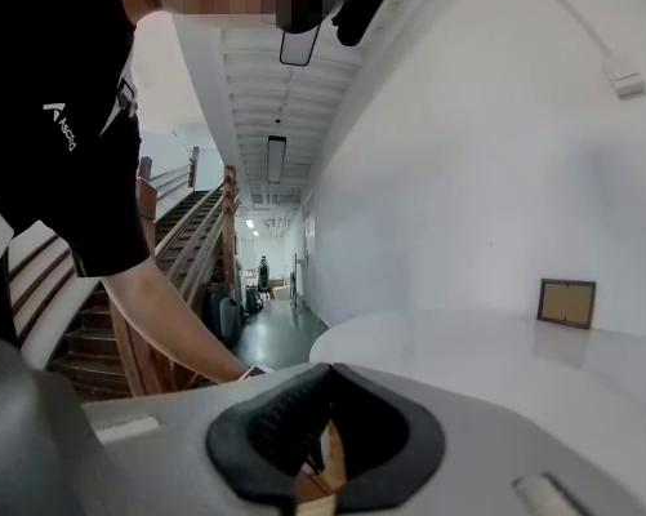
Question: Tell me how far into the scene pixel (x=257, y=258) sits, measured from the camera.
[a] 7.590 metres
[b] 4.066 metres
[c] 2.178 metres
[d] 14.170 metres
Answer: b

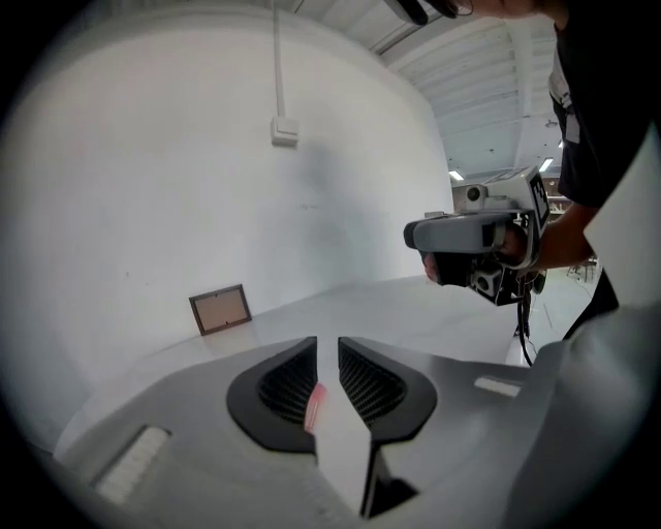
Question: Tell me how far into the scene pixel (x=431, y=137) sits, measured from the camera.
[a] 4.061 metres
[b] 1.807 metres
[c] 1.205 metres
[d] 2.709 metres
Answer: c

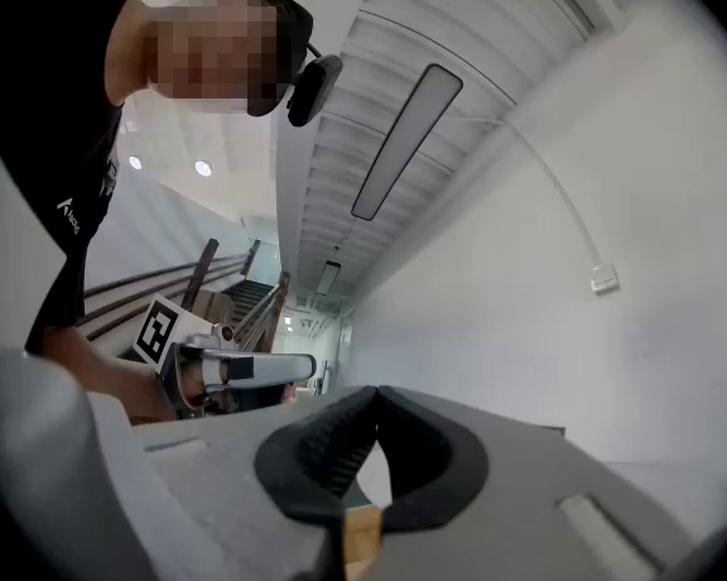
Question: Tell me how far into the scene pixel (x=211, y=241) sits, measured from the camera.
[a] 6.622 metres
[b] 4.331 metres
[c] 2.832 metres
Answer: c

